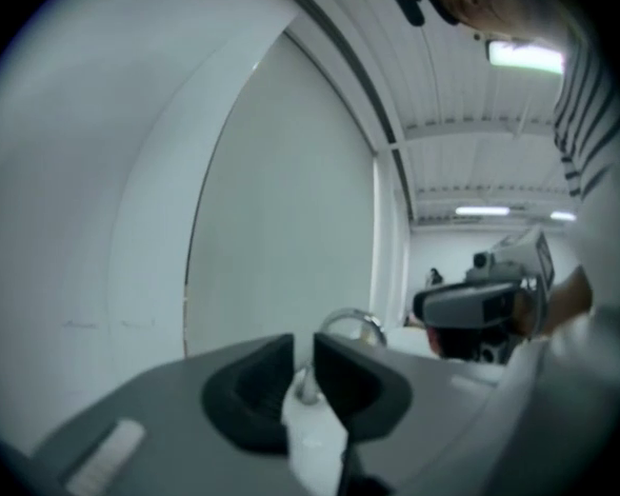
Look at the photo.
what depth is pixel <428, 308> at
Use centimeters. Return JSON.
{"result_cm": 10}
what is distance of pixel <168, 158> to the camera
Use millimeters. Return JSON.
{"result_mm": 142}
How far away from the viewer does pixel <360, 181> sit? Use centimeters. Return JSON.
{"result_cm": 124}
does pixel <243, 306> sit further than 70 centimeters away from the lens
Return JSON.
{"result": false}
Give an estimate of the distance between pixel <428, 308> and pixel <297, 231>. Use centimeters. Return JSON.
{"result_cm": 51}
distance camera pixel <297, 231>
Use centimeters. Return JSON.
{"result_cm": 58}
